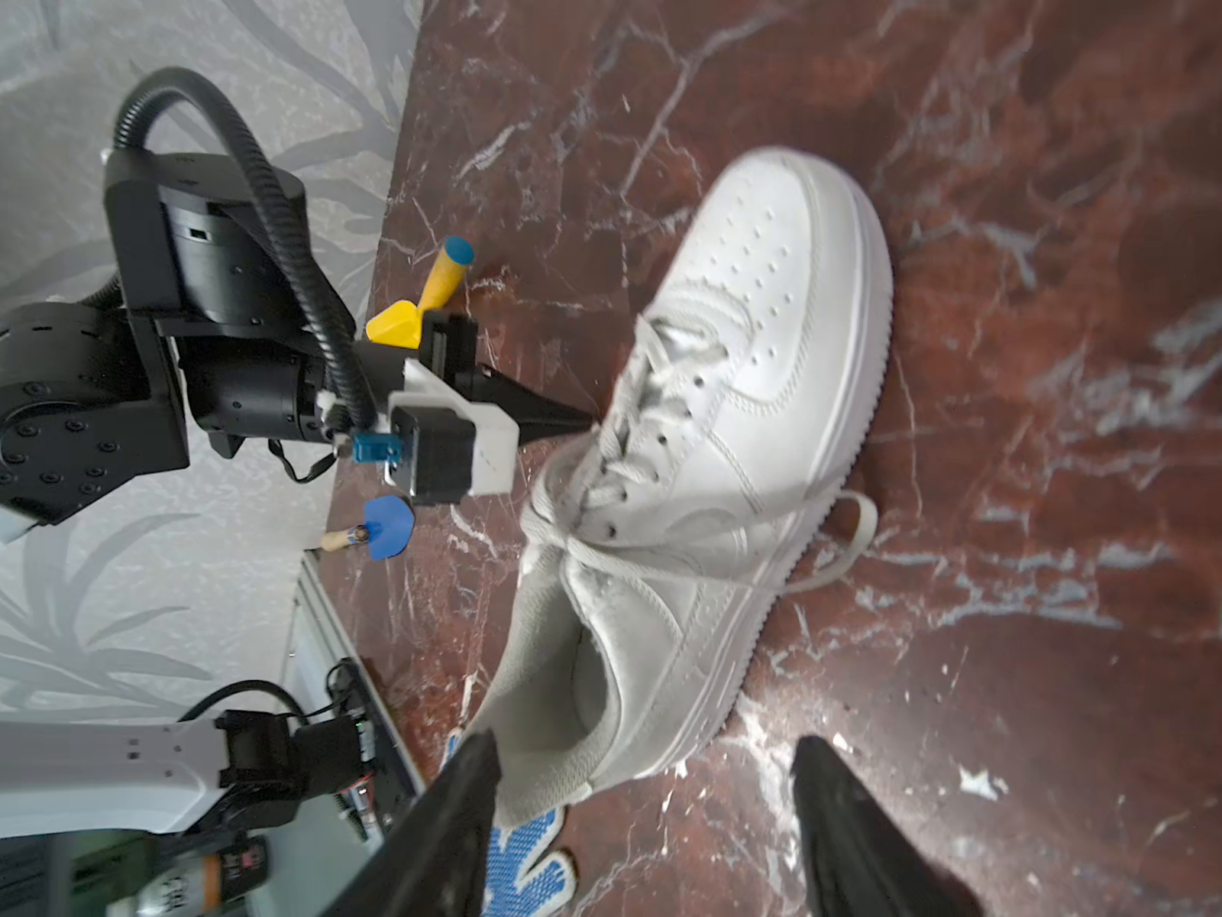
Input: If you set aside whichever of the blue-dotted glove and the shoe is farther from the camera, is the shoe what remains?
Output: Yes.
Input: If this photo were turned upside down, which would then appear higher in it: the blue-dotted glove or the shoe?
Output: The blue-dotted glove.
Input: If the shoe and the blue-dotted glove were slid sideways until both sat on one line of sight from the camera, which would be hidden behind the other, the blue-dotted glove or the shoe?
Output: The blue-dotted glove.
